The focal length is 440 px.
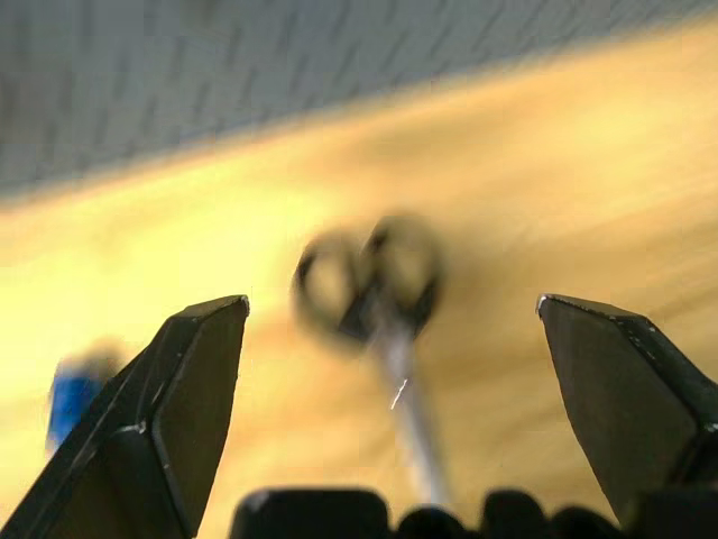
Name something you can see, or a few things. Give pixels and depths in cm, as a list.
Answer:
- screwdriver handle (74,387): 19.2 cm

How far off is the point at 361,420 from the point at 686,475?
0.432ft

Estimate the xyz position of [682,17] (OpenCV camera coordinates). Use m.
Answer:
(0.180, -0.141, 0.242)

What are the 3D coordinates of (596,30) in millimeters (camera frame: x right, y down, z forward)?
(128, -130, 236)

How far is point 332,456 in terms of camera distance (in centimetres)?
17.8

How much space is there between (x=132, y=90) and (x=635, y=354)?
0.22 meters

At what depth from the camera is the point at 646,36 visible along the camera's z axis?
0.799 ft

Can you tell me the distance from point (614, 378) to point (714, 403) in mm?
17

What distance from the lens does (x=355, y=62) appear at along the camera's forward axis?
0.711ft

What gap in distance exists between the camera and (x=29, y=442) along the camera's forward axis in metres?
0.19

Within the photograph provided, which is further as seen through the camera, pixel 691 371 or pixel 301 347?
pixel 301 347

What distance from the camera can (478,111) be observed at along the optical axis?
23.3 cm

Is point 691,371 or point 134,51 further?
point 134,51

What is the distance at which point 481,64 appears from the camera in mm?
238

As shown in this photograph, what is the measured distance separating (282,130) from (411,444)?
169mm

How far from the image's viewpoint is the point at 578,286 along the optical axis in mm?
196

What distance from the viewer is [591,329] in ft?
0.28

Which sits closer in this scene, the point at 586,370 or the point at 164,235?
the point at 586,370
